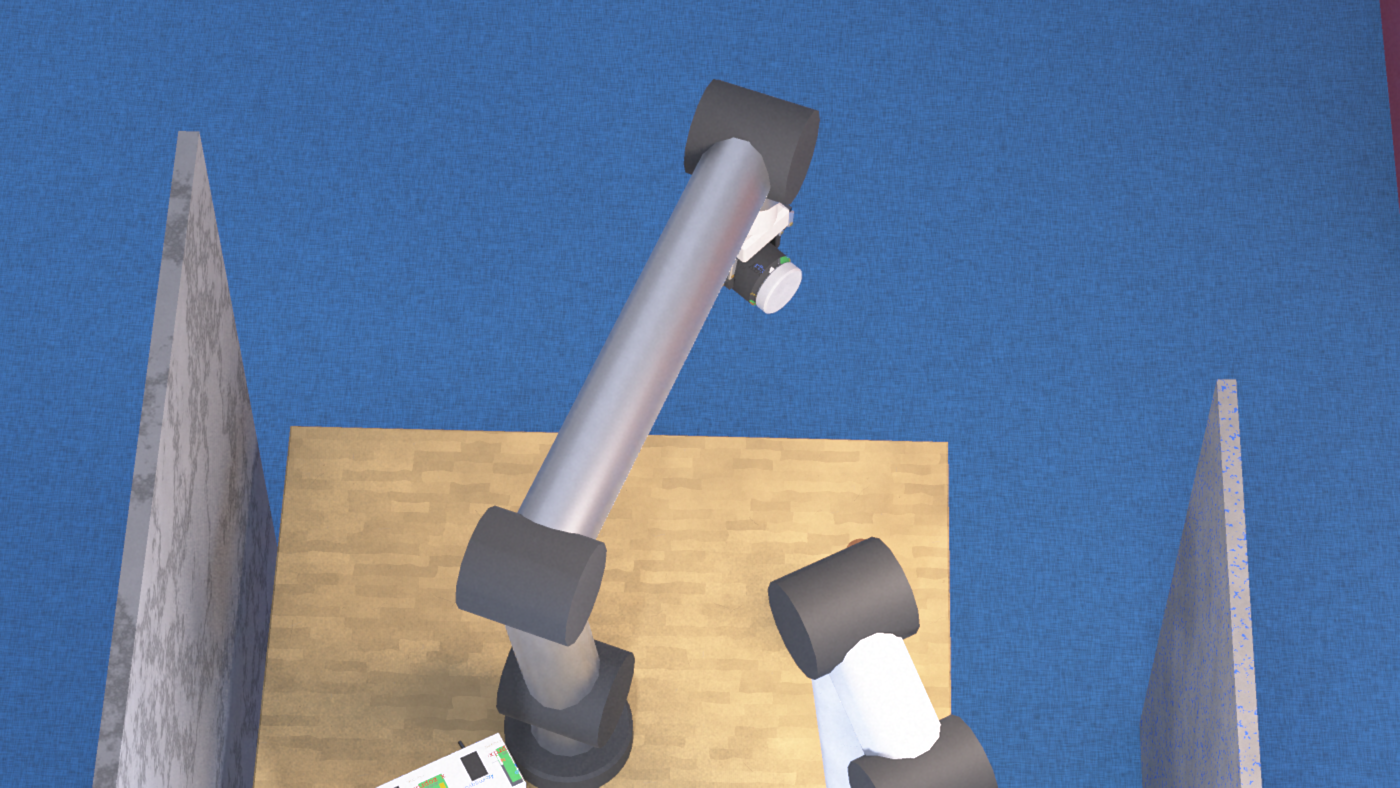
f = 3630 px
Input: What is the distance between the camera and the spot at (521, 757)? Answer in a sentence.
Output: From the viewpoint of this photo, the spot at (521, 757) is 11.9 ft away.
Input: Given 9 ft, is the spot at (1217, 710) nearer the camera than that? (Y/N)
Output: N
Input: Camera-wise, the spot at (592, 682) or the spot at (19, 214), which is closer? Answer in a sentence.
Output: In this photo, of the spot at (592, 682) and the spot at (19, 214), the one closer to the camera is the spot at (592, 682).
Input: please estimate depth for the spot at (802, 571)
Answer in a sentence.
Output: From the viewpoint of this photo, the spot at (802, 571) is 10.6 ft away.
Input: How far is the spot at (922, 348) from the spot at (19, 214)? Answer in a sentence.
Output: The Euclidean distance from the spot at (922, 348) to the spot at (19, 214) measures 4.0 ft.
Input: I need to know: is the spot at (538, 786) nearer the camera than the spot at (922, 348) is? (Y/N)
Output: Y
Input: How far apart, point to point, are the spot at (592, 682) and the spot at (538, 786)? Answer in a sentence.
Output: From the spot at (592, 682) to the spot at (538, 786) it is 0.6 ft.
